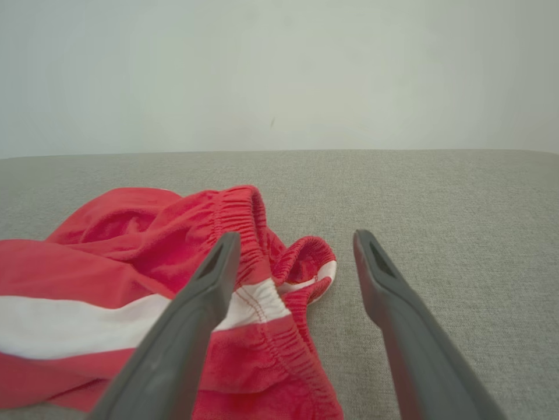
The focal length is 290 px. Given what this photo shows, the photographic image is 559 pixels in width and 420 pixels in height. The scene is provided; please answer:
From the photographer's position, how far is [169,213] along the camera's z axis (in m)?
0.17

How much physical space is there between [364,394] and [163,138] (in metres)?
0.65

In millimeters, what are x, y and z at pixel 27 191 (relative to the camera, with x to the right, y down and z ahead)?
(-288, -21, 351)

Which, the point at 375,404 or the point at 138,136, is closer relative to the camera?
the point at 375,404

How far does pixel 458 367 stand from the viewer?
54 mm

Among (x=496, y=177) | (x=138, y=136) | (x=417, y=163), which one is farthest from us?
(x=138, y=136)

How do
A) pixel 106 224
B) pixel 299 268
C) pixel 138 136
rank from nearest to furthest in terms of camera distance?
pixel 299 268 < pixel 106 224 < pixel 138 136

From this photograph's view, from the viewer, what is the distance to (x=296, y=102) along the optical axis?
1.895 feet

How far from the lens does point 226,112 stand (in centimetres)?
61.2

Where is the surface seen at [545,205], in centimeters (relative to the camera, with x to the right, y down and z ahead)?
(26.2, -0.6, 25.5)

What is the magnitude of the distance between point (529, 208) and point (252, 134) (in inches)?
19.65

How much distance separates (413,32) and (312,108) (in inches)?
8.37

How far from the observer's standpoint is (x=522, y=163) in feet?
1.14

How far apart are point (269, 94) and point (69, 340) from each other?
531mm

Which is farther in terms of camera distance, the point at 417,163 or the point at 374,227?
the point at 417,163

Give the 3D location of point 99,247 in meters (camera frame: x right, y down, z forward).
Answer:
(-0.113, 0.024, 0.190)

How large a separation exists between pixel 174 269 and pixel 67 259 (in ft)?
0.22

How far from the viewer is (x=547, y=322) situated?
0.506 ft

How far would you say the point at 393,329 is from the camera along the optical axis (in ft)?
0.22

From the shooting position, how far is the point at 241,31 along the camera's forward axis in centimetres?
53.9

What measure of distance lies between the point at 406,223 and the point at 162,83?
562mm

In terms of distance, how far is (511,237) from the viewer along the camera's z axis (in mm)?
219

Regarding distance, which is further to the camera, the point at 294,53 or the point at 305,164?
the point at 294,53
